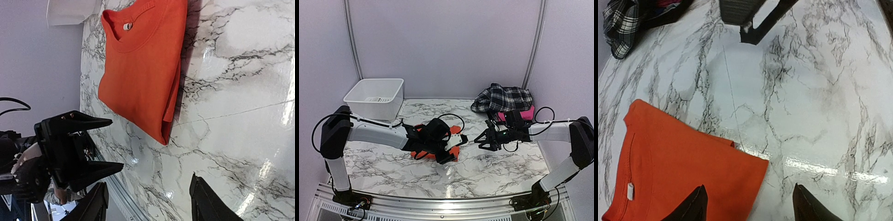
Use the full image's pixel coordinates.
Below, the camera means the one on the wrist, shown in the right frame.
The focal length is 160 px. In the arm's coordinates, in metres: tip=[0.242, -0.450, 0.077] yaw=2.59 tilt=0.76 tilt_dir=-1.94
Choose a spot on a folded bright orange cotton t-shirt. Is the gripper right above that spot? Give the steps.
Folded bright orange cotton t-shirt: pixel (685, 171)
Spot straight below the gripper: (760, 182)
Gap right in the picture ≈ -0.080 m
Gap up in the picture ≈ 0.010 m
Picture right, in the arm's axes = (cos(yaw), sin(yaw)) = (cos(2.59), sin(2.59)) = (-0.852, 0.524)
Picture up, in the arm's axes = (-sin(yaw), cos(yaw)) = (-0.524, -0.852)
Move = gap right × picture right + gap up × picture up = -0.080 × (-0.852, 0.524) + 0.010 × (-0.524, -0.852) = (0.063, -0.050) m
Target = tip + move = (0.242, -0.450) + (0.063, -0.050) = (0.305, -0.500) m
Length of the move = √(0.063² + (-0.050)²) = 0.080 m
Lined up (within 0.02 m)? 0.080 ≥ 0.02, so no
